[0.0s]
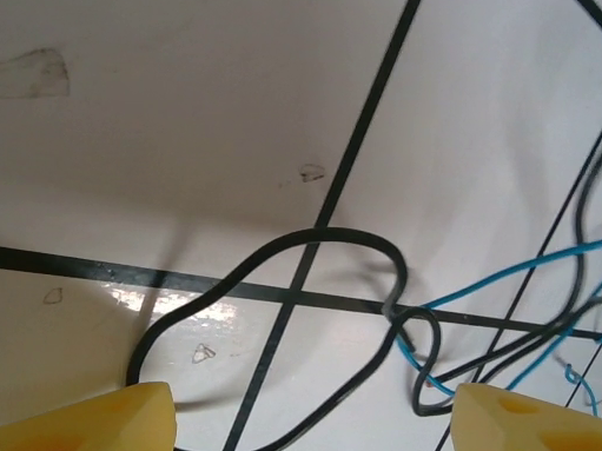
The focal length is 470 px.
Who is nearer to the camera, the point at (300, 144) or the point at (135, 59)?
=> The point at (135, 59).
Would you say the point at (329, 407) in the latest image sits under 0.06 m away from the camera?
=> Nope.
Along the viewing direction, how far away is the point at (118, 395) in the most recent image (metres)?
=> About 0.084 m.
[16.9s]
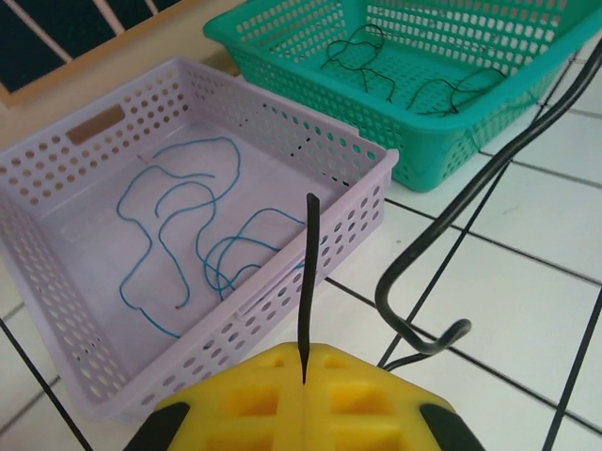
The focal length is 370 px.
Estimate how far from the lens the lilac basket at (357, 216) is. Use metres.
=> About 0.284 m.
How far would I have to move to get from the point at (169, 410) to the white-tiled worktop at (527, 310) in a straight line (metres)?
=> About 0.270 m.
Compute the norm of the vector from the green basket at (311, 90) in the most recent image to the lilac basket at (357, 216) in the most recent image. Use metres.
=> About 0.121 m.
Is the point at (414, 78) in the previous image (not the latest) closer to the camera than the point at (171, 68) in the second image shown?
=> Yep.
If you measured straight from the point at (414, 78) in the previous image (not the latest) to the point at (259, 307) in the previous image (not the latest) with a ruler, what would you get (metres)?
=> About 0.065 m.
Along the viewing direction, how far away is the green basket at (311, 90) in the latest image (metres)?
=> About 0.319 m.
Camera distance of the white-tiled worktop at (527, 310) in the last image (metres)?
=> About 0.260 m.
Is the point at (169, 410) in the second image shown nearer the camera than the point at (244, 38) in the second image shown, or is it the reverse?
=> The point at (169, 410) in the second image shown.
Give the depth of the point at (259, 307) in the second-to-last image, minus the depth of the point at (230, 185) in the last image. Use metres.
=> -0.288 m.
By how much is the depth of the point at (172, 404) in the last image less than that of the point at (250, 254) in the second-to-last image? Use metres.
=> 0.039 m.
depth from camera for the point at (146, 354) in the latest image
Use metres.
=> About 0.287 m.
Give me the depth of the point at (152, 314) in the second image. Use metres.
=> About 0.311 m.
